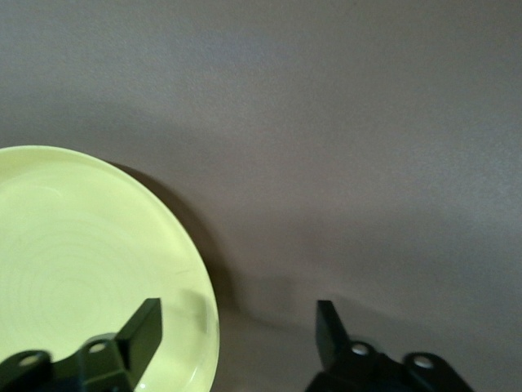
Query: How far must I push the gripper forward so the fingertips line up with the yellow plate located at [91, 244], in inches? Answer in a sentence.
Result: In the gripper's forward direction, the gap from the tips to the yellow plate located at [91, 244] measures 0.7 inches.
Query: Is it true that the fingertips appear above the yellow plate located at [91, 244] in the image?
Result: No.
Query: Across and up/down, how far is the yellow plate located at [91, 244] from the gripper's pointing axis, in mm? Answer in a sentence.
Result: The sideways and vertical offset from the gripper's axis to the yellow plate located at [91, 244] is 85 millimetres left and 32 millimetres up.
